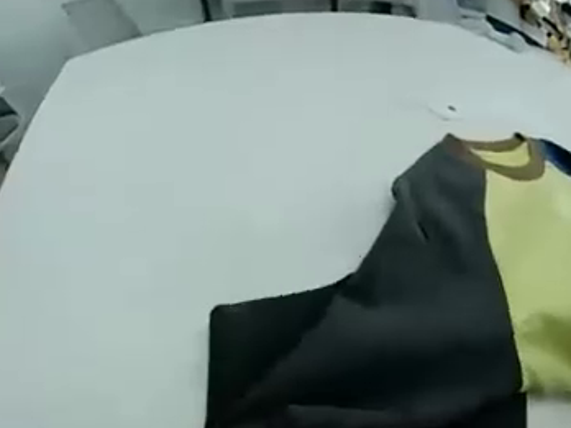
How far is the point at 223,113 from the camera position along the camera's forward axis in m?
0.340

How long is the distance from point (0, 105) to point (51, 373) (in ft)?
5.325

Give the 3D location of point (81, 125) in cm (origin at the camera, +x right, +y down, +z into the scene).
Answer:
(-23.2, -11.7, 35.4)

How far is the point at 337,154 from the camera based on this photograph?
28.1 centimetres

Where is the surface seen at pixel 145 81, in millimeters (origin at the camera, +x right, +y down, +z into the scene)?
(-186, -198, 444)

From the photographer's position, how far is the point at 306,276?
19.0 centimetres

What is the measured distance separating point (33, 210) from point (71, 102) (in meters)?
0.265

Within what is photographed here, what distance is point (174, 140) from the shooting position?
0.304 metres

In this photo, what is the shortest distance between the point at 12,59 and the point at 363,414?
2.392 metres

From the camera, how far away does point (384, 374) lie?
0.134 m

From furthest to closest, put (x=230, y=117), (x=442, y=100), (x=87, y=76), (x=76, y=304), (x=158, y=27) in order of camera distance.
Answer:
(x=158, y=27) > (x=87, y=76) > (x=442, y=100) > (x=230, y=117) > (x=76, y=304)

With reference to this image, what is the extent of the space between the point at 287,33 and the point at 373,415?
2.157ft

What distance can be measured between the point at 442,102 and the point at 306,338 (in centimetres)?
36.5

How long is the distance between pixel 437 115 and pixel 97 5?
1.722 meters

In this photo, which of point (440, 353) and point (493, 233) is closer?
point (440, 353)

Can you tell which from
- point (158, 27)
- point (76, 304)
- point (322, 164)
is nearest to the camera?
point (76, 304)

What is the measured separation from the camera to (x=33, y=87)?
1.682 metres

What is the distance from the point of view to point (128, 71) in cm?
49.3

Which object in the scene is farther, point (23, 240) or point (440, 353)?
point (23, 240)

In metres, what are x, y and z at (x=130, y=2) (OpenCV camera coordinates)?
(-0.891, -1.457, 1.826)

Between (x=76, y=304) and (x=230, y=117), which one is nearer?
(x=76, y=304)

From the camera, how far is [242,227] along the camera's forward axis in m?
0.218

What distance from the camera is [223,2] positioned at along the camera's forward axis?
1.604 metres
